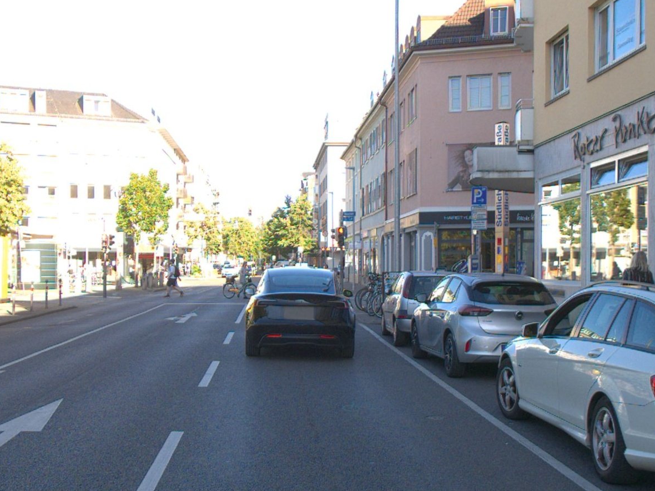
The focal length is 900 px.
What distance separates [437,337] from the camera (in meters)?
14.0

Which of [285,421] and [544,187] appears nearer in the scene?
[285,421]

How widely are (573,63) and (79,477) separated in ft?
57.0

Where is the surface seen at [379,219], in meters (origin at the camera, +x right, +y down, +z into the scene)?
(3.42, -1.63, 59.72)

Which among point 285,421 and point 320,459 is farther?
point 285,421

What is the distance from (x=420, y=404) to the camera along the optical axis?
10099mm

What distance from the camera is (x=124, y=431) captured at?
8168 millimetres

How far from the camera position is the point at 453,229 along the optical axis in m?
42.7

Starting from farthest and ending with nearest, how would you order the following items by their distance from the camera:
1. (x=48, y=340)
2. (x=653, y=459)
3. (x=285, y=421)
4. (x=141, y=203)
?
1. (x=141, y=203)
2. (x=48, y=340)
3. (x=285, y=421)
4. (x=653, y=459)

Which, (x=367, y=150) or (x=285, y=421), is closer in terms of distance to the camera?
(x=285, y=421)

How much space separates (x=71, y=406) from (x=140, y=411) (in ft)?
2.92

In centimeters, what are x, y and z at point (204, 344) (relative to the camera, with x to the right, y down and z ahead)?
(-233, 178, 1686)

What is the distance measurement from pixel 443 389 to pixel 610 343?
181 inches

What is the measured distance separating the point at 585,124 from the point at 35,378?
13495mm

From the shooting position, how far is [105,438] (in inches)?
308

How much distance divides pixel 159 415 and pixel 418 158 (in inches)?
1391

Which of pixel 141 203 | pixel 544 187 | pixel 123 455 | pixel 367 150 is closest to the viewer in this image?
pixel 123 455

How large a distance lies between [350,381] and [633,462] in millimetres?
5892

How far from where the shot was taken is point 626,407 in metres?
6.37

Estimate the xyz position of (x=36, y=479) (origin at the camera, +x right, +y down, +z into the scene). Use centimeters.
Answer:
(-209, 160, 636)

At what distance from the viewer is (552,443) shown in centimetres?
799

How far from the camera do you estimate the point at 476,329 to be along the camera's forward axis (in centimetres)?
1236

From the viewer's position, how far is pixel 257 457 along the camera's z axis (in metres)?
7.25
